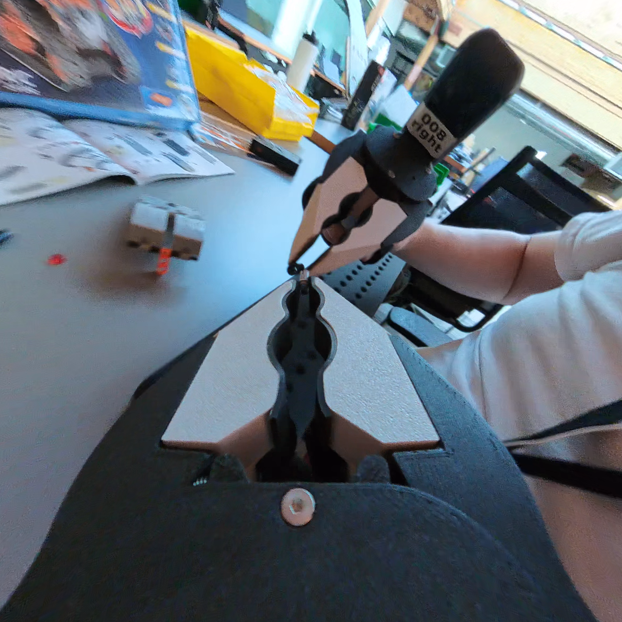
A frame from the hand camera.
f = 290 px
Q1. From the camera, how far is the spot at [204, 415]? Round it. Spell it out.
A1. Seven centimetres.

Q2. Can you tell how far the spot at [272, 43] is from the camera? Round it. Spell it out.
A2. Two hundred fifty-three centimetres.

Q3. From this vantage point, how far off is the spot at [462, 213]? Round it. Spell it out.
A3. One hundred two centimetres.

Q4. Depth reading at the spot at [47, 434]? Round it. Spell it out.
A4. Fifteen centimetres.

